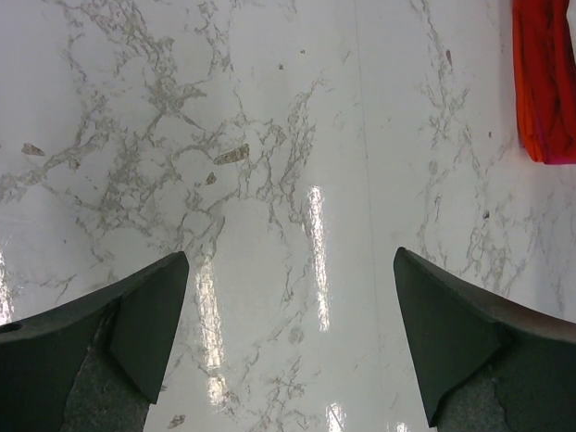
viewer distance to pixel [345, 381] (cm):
29
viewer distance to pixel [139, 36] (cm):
20
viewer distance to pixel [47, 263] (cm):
19
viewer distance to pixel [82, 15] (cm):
19
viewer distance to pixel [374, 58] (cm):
29
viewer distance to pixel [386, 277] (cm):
31
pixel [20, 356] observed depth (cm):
6
